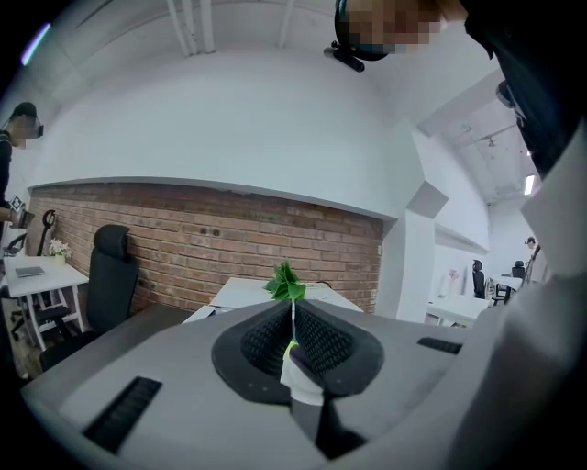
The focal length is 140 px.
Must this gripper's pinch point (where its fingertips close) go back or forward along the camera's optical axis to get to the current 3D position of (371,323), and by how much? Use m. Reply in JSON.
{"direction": "back", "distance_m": 0.044}

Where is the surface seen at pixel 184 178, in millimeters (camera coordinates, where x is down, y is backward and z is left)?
(-256, -521, 500)

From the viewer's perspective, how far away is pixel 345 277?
0.81 metres

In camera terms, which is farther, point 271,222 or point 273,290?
point 271,222

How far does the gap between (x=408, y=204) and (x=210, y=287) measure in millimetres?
1255

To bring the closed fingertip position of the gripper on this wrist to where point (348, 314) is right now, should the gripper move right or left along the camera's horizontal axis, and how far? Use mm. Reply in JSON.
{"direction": "right", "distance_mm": 29}

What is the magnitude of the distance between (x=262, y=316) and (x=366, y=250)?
933mm

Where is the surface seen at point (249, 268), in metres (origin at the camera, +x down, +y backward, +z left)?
(0.180, -0.686, 0.226)

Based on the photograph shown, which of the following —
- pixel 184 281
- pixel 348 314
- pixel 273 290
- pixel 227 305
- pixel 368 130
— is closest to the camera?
pixel 348 314

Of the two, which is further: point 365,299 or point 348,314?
point 365,299

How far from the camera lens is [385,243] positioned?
34.10 inches

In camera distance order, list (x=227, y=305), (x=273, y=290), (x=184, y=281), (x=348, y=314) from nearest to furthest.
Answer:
(x=348, y=314), (x=227, y=305), (x=273, y=290), (x=184, y=281)

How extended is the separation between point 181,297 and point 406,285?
51.77 inches

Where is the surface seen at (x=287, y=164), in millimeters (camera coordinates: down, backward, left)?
(-336, -632, 25)

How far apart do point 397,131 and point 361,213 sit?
762 millimetres

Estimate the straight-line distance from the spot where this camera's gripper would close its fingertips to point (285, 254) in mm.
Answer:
630

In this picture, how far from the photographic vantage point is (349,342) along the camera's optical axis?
5.5 centimetres

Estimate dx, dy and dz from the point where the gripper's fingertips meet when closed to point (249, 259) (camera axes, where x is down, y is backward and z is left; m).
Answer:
(0.079, -0.581, 0.229)

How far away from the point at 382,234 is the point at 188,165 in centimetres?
124.5

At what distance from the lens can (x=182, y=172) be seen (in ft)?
1.69

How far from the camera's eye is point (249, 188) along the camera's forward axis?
0.62 metres

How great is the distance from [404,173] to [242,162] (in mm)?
992

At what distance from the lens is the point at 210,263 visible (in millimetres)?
643

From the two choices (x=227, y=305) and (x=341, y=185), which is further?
(x=341, y=185)

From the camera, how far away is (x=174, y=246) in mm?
604

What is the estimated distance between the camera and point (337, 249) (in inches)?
31.79

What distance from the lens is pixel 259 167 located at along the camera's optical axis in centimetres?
60.0
